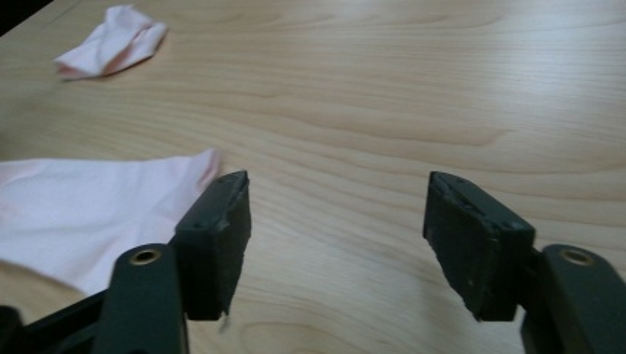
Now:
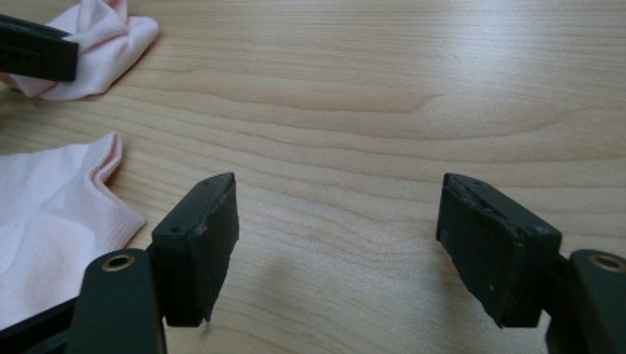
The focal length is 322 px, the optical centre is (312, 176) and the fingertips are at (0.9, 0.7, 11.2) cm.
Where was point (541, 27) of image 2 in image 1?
[615, 67]
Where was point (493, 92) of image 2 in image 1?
[568, 130]
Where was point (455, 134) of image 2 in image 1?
[528, 169]
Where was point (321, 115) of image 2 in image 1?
[395, 144]
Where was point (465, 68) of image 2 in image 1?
[540, 106]
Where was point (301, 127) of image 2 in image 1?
[377, 153]
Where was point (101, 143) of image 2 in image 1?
[201, 157]
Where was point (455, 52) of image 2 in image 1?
[528, 89]
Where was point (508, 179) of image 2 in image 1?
[581, 215]
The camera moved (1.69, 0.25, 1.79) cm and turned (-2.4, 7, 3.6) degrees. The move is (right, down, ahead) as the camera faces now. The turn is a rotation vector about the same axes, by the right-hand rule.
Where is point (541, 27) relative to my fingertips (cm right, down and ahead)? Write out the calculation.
Match in image 1: (615, 67)
Lens distortion: small
Without the rotation = (615, 67) rotated by (2.4, -7, -3.6) degrees = (545, 47)
Parallax in y = 47 - 27 = 20 px
Pixels from centre = 47 - 176 = -129 px
Depth = (focal length * move down - pixels from centre * move ahead) / parallax = (322 * 0.25 - (-129) * 1.79) / 20 = (80.5 - (-230.91)) / 20 = 311.41 / 20 = 15.6 cm
Right of the camera = (x - centre x) * depth / focal length = (541 - 312) * 15.6 / 322 = 11.1 cm
Down from the camera = (y - centre y) * depth / focal length = (27 - 176) * 15.6 / 322 = -7.2 cm
Offset = (right, down, depth) - fingertips = (11.1, -7.2, 15.6) - (0.9, 0.7, 11.2) = (10.2, -7.9, 4.4) cm
Between the fingers? no
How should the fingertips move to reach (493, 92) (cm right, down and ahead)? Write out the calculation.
Match in image 1: (568, 130)
Lens distortion: small
Without the rotation = (568, 130) rotated by (2.4, -7, -3.6) degrees = (507, 107)
Parallax in y = 107 - 92 = 15 px
Pixels from centre = 107 - 176 = -69 px
Depth = (focal length * move down - pixels from centre * move ahead) / parallax = (322 * 0.25 - (-69) * 1.79) / 15 = (80.5 - (-123.51)) / 15 = 204.01 / 15 = 13.6 cm
Right of the camera = (x - centre x) * depth / focal length = (493 - 312) * 13.6 / 322 = 7.6 cm
Down from the camera = (y - centre y) * depth / focal length = (92 - 176) * 13.6 / 322 = -3.5 cm
Offset = (right, down, depth) - fingertips = (7.6, -3.5, 13.6) - (0.9, 0.7, 11.2) = (6.7, -4.2, 2.4) cm
Between the fingers? no
